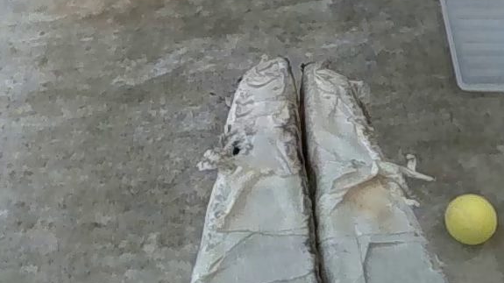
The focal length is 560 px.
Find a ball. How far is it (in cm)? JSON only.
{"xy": [469, 215], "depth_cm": 74.2}
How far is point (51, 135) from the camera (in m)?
0.97
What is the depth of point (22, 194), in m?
0.89
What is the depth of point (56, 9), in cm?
119.7
